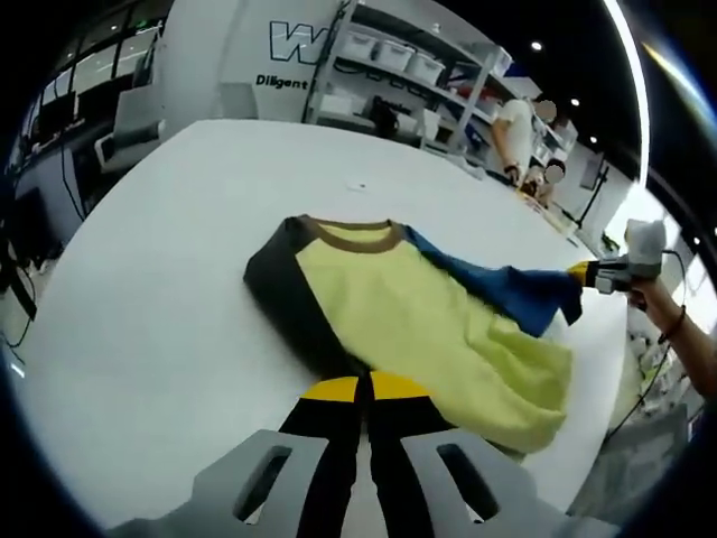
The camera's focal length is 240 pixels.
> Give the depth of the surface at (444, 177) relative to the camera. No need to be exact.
About 723 millimetres
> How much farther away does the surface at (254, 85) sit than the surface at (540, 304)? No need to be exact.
About 1364 millimetres
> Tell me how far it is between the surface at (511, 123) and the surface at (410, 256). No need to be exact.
About 1563 millimetres
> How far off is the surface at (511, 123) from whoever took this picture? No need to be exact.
About 1127 millimetres
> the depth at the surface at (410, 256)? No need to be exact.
About 288 millimetres
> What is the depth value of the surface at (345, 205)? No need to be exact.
About 355 millimetres
